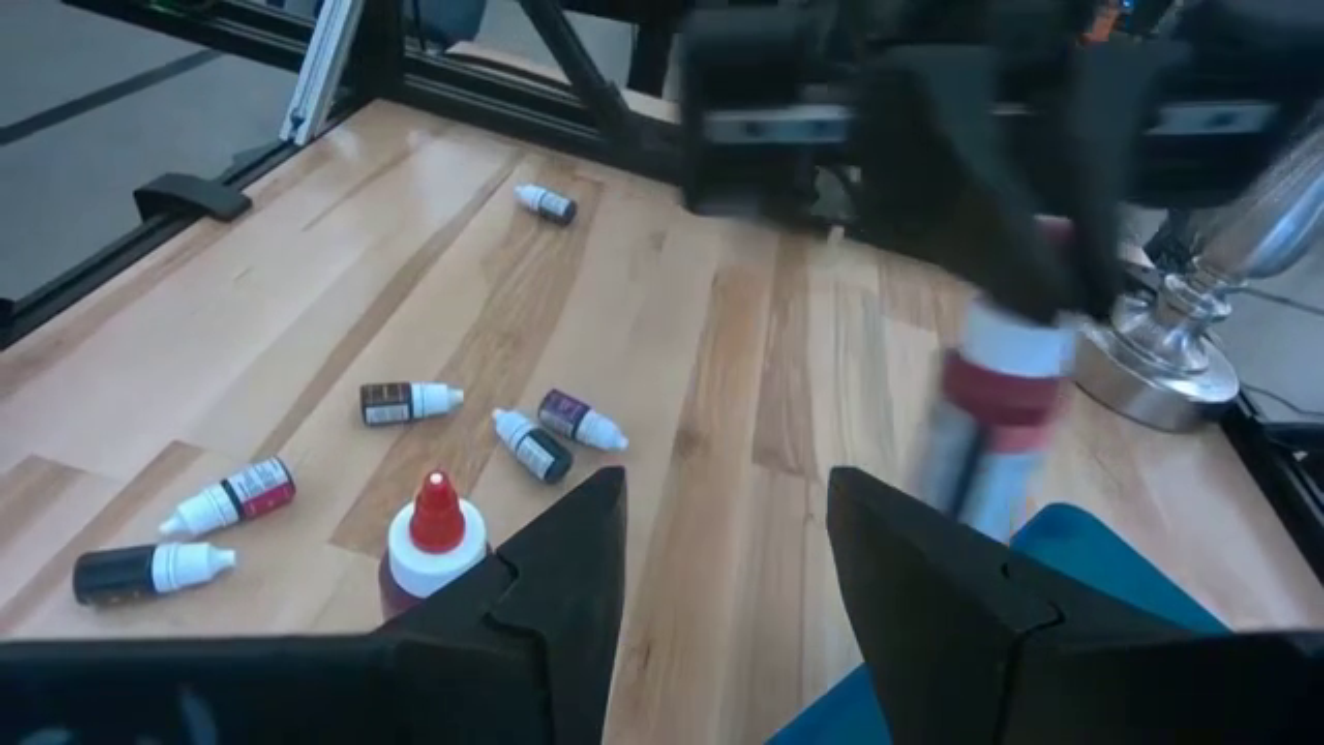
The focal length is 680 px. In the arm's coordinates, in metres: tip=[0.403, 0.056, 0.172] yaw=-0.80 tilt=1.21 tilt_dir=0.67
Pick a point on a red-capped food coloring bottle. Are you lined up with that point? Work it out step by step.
Red-capped food coloring bottle: pixel (1008, 363)
Where the gripper would land if lowered vertically: below the image
Error right in the image ~ 0.086 m
Error up in the image ~ 0.066 m
Image right, in the arm's axes = (cos(yaw), sin(yaw)) = (cos(-0.80), sin(-0.80)) = (0.697, -0.717)
Image up, in the arm's axes = (-sin(yaw), cos(yaw)) = (0.717, 0.697)
Move = error right * image right + error up * image up = 0.086 * (0.697, -0.717) + 0.066 * (0.717, 0.697) = (0.107, -0.016) m
Goal = tip + move = (0.403, 0.056) + (0.107, -0.016) = (0.510, 0.040) m
Distance to move = sqrt(0.107**2 + (-0.016)**2) = 0.108 m
Lined up (within 0.02 m)? 0.108 >= 0.02, so no
